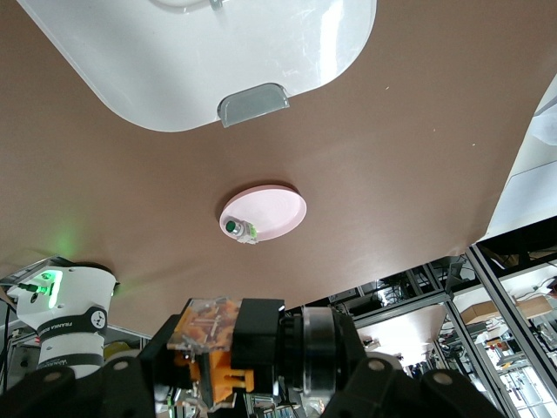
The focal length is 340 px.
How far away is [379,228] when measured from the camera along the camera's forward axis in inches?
34.87

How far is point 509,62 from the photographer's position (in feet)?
1.737

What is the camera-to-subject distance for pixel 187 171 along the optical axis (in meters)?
0.566

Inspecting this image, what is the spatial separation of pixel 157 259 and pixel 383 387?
2.430 ft

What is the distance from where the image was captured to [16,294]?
69.8 cm

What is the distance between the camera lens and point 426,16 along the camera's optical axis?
17.22 inches

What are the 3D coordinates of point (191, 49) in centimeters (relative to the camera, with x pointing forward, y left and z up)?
(25.2, 6.8, 12.3)

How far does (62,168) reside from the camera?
502 mm

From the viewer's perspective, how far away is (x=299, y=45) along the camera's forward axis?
0.268 meters

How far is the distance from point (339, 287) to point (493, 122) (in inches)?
28.39

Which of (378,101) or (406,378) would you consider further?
(378,101)

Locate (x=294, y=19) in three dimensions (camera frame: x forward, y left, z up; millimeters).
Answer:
(251, -10, 144)

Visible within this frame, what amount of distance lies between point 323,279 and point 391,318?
954mm

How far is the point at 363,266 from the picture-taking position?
3.499 feet

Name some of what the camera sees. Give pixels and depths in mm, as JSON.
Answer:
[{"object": "snack packet", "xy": [229, 338], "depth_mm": 126}, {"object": "lid", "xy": [287, 61], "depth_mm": 276}]

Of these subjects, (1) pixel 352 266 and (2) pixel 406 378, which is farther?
(1) pixel 352 266

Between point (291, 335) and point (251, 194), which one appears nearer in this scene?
point (291, 335)

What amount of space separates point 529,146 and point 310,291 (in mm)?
730
